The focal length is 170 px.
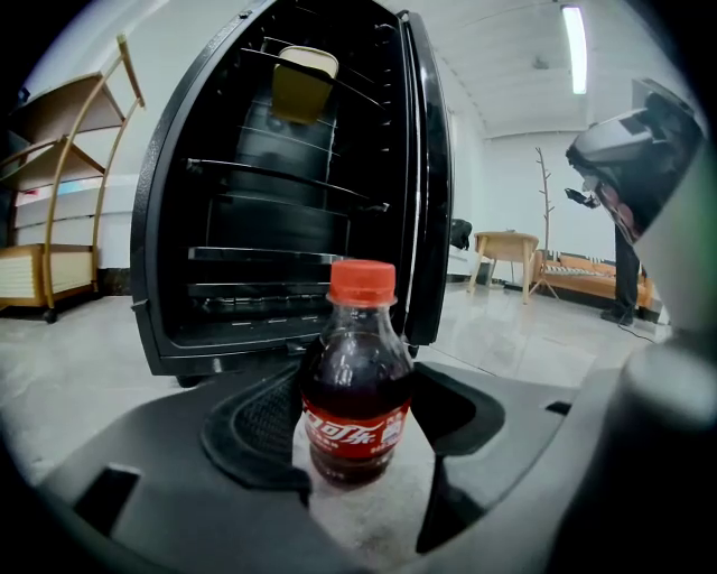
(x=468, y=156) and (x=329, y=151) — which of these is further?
(x=468, y=156)

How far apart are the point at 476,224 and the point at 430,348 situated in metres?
2.515

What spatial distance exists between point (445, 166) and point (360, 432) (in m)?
0.348

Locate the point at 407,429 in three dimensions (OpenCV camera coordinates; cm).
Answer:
(5.4, 15.3, 14.0)

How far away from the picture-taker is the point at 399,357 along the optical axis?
3.71 inches

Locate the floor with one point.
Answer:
[364, 526]

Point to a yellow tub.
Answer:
[304, 84]

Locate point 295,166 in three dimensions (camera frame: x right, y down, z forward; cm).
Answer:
(-18.2, -35.3, 42.9)

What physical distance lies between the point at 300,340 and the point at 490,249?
1416mm

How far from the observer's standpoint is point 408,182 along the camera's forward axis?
25.6cm

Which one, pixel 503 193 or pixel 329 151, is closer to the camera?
pixel 329 151

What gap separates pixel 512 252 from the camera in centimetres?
93.3

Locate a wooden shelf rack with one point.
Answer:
[67, 203]

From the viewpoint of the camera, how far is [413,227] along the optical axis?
0.262 meters

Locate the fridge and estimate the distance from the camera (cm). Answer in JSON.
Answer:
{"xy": [281, 225], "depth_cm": 32.1}

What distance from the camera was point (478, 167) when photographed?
195.4 centimetres

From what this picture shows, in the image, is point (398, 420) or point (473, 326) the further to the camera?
point (473, 326)

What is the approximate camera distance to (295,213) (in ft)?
1.082

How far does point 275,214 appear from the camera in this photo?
1.010 ft

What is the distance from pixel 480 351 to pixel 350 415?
0.350m

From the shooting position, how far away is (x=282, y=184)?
1.375ft
